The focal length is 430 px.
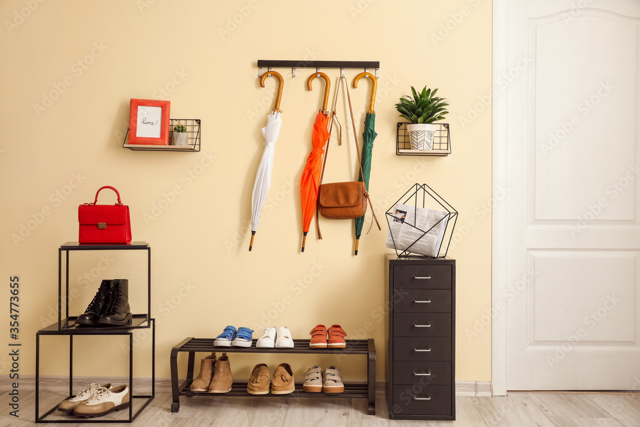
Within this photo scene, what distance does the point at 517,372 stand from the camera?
7.95 ft

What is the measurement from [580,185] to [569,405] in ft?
3.91

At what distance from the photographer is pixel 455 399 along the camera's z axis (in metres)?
2.14

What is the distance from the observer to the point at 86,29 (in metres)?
2.43

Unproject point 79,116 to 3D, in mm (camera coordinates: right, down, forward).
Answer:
(-1370, -550, 2436)

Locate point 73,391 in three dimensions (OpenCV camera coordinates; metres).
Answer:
(-1.37, 0.99, 2.38)

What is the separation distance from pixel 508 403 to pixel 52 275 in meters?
2.60

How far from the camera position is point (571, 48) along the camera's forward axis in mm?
2428

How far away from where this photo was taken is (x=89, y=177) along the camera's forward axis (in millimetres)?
2432

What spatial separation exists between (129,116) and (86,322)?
1129 millimetres

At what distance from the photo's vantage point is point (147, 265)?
2451 mm

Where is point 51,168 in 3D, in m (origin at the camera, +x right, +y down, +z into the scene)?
(-1.52, -0.26, 2.43)

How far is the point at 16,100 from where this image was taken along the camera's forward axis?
2432 millimetres

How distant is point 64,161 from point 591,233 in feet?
9.90

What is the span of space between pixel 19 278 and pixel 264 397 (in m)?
1.55

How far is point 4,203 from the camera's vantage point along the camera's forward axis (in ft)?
7.97

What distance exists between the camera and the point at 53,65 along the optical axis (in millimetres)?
2434

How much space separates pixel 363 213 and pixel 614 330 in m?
1.58
